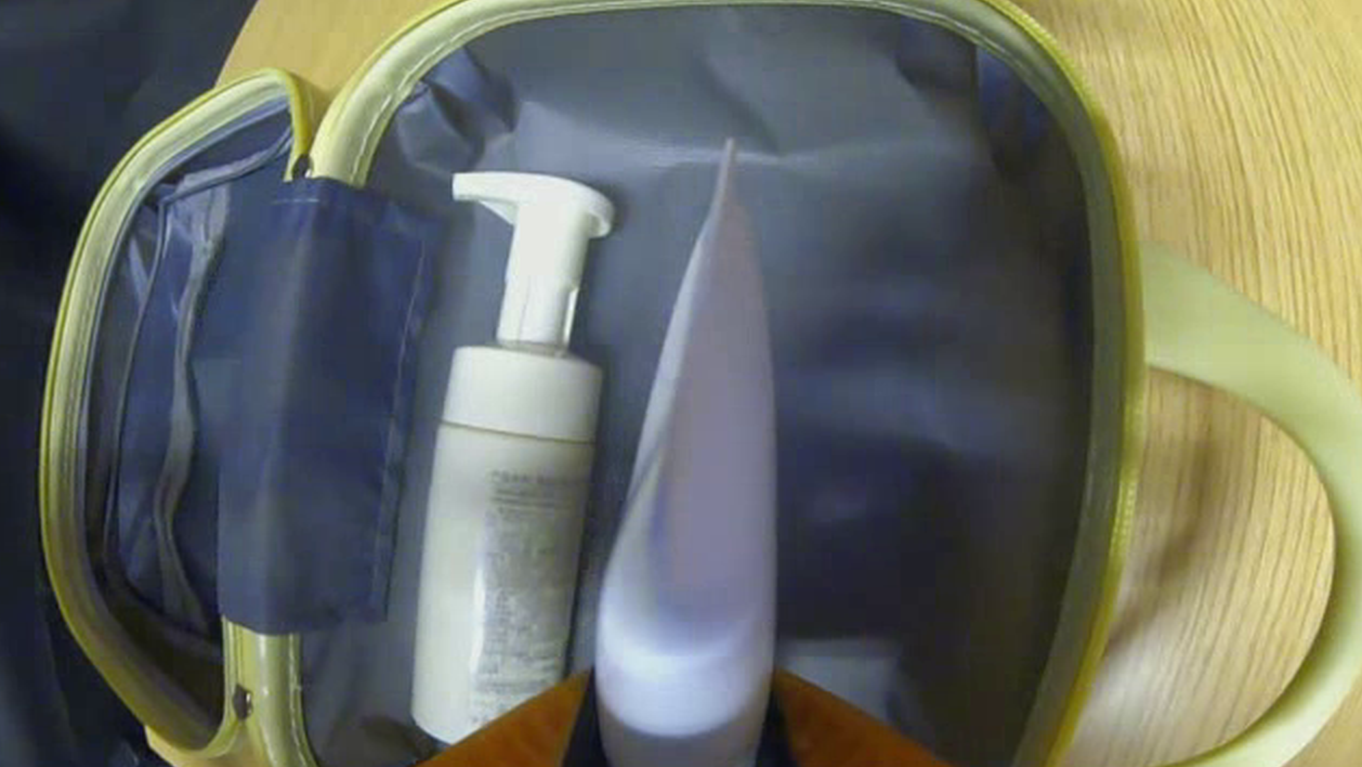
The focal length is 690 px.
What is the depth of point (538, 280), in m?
0.199
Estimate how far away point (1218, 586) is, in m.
0.142
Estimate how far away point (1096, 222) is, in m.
0.115
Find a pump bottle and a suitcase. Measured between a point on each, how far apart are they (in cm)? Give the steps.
Pump bottle: at (512, 492), depth ≈ 18.2 cm
Suitcase: at (1114, 230), depth ≈ 10.9 cm
Difference across the image ≈ 14.3 cm
Depth difference = 18.2 - 10.9 = 7.3 cm
Straight-line distance = sqrt(difference across the image^2 + depth difference^2) = sqrt(14.3^2 + 7.3^2) = 16.1 cm
